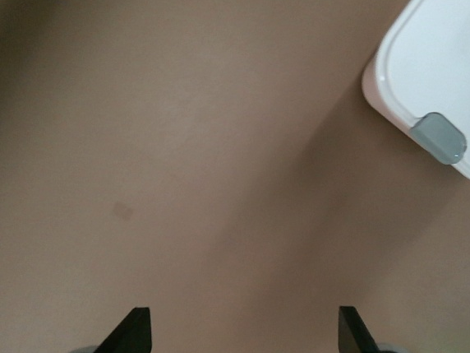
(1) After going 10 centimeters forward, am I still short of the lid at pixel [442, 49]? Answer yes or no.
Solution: yes
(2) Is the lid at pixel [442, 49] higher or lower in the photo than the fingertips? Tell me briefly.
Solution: The lid at pixel [442, 49] is higher in the photo.
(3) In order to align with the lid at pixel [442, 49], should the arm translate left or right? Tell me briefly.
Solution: Compared with the jaws, the lid at pixel [442, 49] is off to the right.
